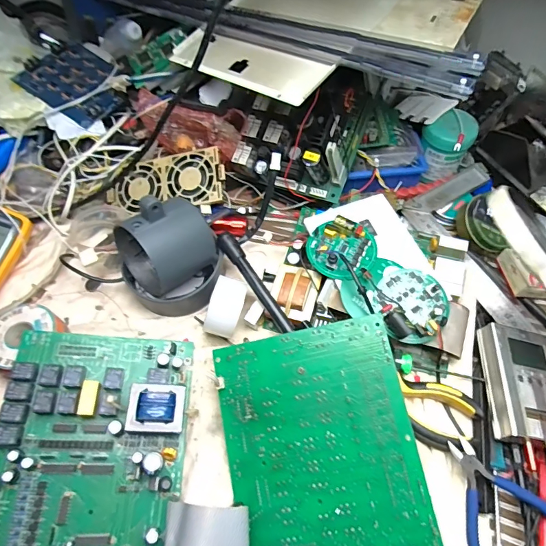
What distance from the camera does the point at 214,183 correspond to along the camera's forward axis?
1.534 feet

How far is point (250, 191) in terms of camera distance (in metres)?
0.541

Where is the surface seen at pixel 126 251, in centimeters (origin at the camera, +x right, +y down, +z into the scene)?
(-15.4, -2.3, 43.2)

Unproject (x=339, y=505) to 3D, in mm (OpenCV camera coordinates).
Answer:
(55, 191, 336)

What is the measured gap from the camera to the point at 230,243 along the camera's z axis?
432 mm

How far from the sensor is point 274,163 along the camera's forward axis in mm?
435

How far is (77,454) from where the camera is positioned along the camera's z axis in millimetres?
355

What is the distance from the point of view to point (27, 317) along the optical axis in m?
0.418

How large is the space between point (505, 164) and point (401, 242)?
22.0cm

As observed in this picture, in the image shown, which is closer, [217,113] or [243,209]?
[217,113]

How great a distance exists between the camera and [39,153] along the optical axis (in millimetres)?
537

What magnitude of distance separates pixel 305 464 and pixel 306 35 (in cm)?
39.1

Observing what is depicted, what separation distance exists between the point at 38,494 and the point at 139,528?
3.45 inches

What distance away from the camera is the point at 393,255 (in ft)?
1.399

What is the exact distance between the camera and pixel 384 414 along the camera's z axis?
0.345 m

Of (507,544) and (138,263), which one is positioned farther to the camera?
(138,263)

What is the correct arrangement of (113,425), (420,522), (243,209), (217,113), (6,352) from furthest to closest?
1. (243,209)
2. (217,113)
3. (6,352)
4. (113,425)
5. (420,522)

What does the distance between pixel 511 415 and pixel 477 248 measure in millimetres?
201

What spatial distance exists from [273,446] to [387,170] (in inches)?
13.09

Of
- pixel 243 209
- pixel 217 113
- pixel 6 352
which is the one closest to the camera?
pixel 6 352

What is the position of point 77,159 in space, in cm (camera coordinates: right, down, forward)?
(-23.3, -13.5, 48.7)

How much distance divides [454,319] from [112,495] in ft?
1.142

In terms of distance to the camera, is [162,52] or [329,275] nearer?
[329,275]
